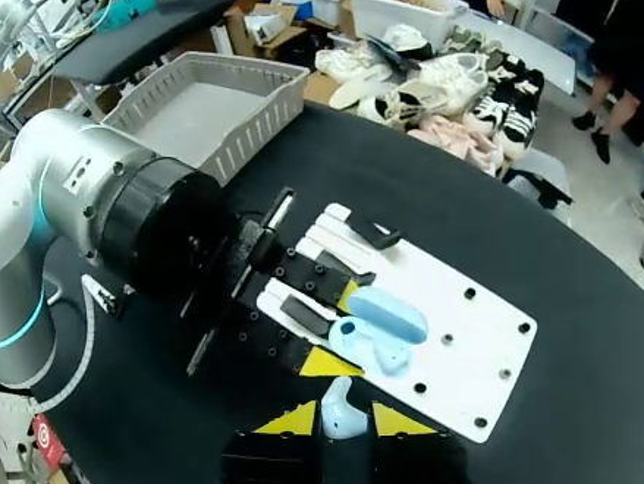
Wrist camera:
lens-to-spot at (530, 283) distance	32.7cm.
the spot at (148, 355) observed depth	32.6cm.
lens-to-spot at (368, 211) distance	39.1cm.
